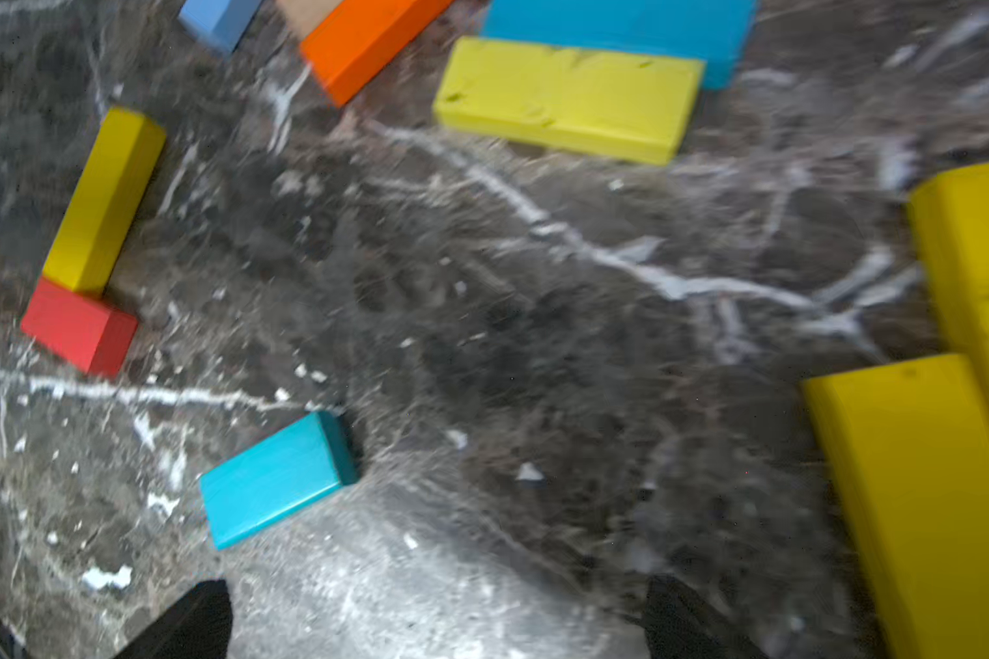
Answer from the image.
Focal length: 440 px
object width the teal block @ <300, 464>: 0.03 m
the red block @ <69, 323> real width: 0.03 m
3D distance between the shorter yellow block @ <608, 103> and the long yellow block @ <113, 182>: 0.23 m
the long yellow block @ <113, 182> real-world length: 0.09 m
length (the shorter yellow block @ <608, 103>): 0.09 m
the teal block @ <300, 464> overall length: 0.06 m
